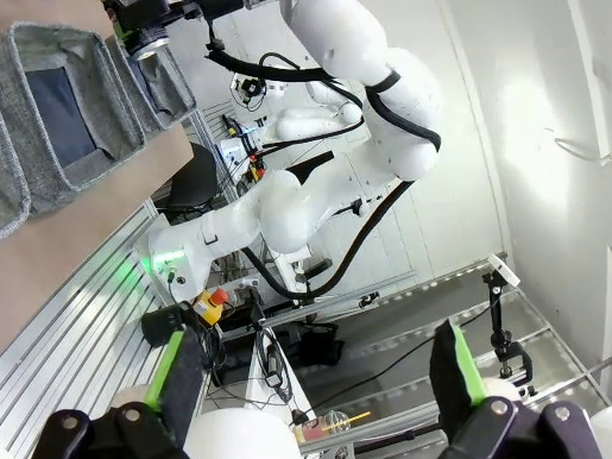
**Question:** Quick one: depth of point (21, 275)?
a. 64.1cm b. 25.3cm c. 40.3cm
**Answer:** c

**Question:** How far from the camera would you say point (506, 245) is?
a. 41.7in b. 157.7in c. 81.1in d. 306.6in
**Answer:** b

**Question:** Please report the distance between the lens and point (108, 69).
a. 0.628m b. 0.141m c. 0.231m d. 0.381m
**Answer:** a

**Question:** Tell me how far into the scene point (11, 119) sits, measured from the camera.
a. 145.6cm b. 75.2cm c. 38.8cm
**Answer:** c

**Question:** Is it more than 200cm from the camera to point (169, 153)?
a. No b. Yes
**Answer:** a

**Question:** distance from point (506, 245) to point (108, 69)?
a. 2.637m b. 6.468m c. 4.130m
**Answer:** c

